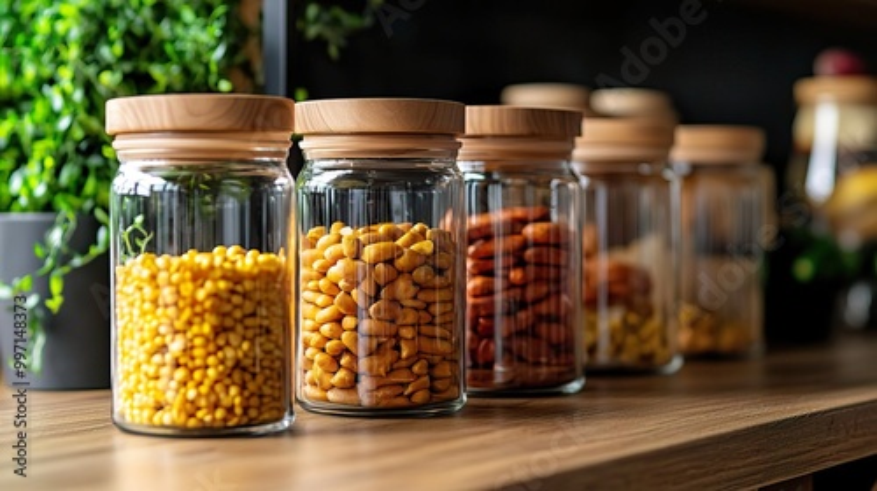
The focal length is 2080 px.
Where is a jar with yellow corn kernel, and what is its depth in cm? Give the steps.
Pixel: (202, 263)
Opposite edges: (199, 95), (202, 432)
Size in pixels = sqrt((202 - 199)**2 + (432 - 95)**2) = 337 px
Actual size ~ 16.4 cm
Depth = focal length * actual size / size in pixels = 2080 * 16.4 / 337 = 101.2 cm
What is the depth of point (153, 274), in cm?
100.9
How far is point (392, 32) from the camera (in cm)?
139.5
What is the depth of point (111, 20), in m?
1.201
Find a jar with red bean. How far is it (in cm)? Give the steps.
Pixel: (521, 249)
Opposite edges: (518, 109), (525, 393)
Size in pixels = sqrt((525 - 518)**2 + (393 - 109)**2) = 284 px
Actual size ~ 16.0 cm
Depth = focal length * actual size / size in pixels = 2080 * 16.0 / 284 = 117.2 cm
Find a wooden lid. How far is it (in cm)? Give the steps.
Pixel: (199, 113)
Opposite edges: (107, 114), (293, 113)
Size in pixels = sqrt((293 - 107)**2 + (114 - 113)**2) = 186 px
Actual size ~ 8.9 cm
Depth = focal length * actual size / size in pixels = 2080 * 8.9 / 186 = 99.5 cm
